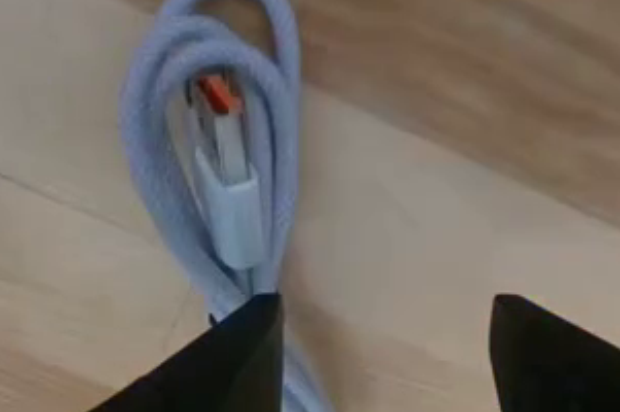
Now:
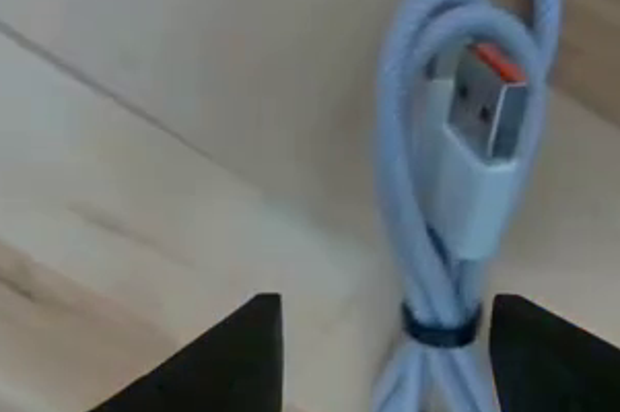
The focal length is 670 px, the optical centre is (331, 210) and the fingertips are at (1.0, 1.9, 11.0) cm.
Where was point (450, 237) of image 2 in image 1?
[220, 251]
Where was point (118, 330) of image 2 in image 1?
out of view
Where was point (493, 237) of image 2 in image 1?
[261, 245]
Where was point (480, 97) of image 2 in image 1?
[208, 127]
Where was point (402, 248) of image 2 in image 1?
[185, 263]
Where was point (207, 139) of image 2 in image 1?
[25, 173]
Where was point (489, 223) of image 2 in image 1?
[247, 234]
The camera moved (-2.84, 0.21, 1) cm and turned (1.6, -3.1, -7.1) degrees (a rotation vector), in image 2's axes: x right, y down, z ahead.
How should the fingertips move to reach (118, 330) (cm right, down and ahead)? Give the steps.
In image 1: out of view, so can't triangulate
Depth ≈ 14.5 cm
Right of the camera = (x − centre x) × depth ÷ focal length = (118 − 331) × 14.5 ÷ 670 = -4.6 cm
Down from the camera = (y − centre y) × depth ÷ focal length = (330 − 210) × 14.5 ÷ 670 = 2.6 cm
From the fingertips = (right, down, depth) − fingertips = (-4.6, 2.6, 14.5) − (1.0, 1.9, 11.0) = (-5.6, 0.7, 3.5) cm
Is that point where the fingertips would close? no
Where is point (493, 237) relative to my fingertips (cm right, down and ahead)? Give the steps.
In image 1: (261, 245)
Lens distortion: small
With the camera's turn undone = (261, 245) rotated by (-1.6, 3.1, 7.1) degrees = (292, 257)
Parallax in x = 292 − 493 = -201 px
Pixels from centre = 292 − 331 = -39 px
Depth = (focal length × move right − pixels from centre × move ahead) ÷ parallax = (670 × (-2.84) − (-39) × 1) ÷ (-201) = (-1902.8 − (-39)) ÷ (-201) = -1863.8 ÷ (-201) = 9.3 cm
Right of the camera = (x − centre x) × depth ÷ focal length = (493 − 331) × 9.3 ÷ 670 = 2.2 cm
Down from the camera = (y − centre y) × depth ÷ focal length = (237 − 210) × 9.3 ÷ 670 = 0.4 cm
From the fingertips = (right, down, depth) − fingertips = (2.2, 0.4, 9.3) − (1.0, 1.9, 11.0) = (1.2, -1.5, -1.7) cm
Is that point where the fingertips would close? no
